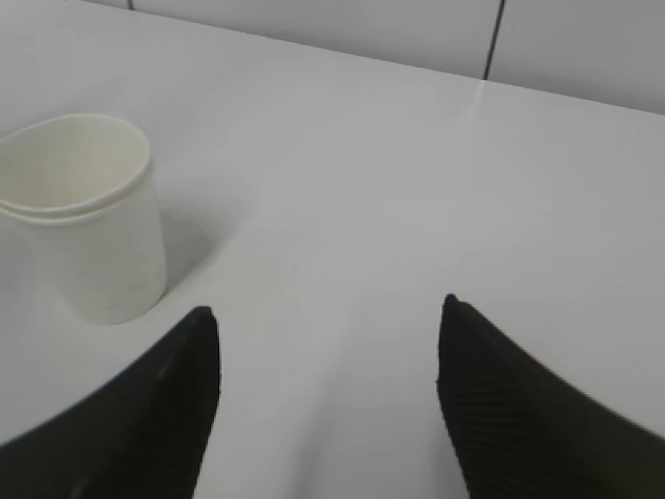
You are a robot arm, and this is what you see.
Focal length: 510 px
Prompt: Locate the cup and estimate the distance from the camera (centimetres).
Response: x=110, y=250, 22.6 centimetres

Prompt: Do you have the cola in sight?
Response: no

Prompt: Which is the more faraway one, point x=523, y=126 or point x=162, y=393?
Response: point x=523, y=126

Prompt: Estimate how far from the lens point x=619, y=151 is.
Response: about 39.8 centimetres

